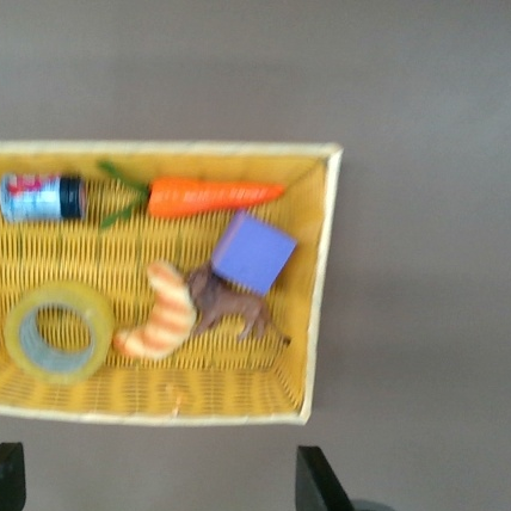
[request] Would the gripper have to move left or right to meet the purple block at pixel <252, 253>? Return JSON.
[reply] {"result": "right"}
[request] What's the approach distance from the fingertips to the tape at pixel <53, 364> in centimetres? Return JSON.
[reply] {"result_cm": 37}
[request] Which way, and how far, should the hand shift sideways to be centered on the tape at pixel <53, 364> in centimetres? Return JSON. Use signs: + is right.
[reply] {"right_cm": -15}
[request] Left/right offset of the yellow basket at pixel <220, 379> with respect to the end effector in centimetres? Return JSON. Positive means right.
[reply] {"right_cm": 4}
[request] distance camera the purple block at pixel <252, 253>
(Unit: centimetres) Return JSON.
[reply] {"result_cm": 46}
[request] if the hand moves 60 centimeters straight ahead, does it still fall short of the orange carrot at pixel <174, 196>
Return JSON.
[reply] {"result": false}
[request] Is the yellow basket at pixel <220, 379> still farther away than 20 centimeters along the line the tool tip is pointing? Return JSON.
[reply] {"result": true}
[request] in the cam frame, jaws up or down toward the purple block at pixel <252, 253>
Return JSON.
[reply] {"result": "up"}
